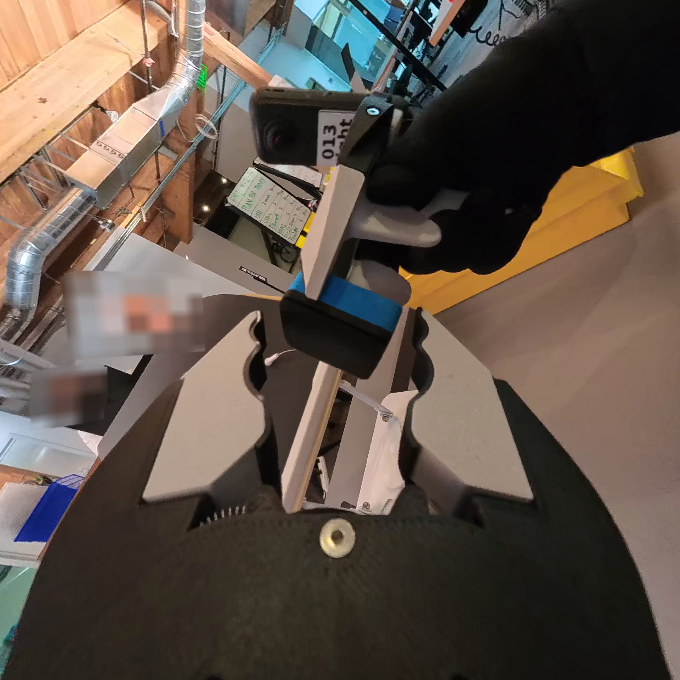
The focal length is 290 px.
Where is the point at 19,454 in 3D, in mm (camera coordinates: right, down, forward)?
(-3124, 1117, 2782)

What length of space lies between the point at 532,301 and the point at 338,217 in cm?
30.7

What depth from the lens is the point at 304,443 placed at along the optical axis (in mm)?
294

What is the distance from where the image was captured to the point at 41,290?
324.9cm

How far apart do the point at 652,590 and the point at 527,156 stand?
26.6 cm

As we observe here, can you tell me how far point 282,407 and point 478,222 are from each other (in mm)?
271

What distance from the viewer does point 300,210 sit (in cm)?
132.6

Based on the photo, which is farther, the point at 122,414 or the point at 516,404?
the point at 122,414

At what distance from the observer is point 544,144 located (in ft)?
0.49

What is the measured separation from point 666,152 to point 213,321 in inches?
21.89

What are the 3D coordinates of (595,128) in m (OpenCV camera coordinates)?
(0.136, -0.113, 0.152)

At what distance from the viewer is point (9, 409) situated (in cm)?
290.7

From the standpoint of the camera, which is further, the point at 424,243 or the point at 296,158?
the point at 296,158

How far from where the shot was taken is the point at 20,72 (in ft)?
8.06

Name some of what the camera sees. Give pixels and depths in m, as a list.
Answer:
- yellow bin (574,220): 0.283 m
- block (331,338): 0.129 m

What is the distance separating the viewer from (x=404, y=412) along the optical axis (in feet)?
1.45

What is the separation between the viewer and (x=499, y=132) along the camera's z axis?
0.15 m

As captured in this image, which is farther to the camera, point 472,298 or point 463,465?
point 472,298
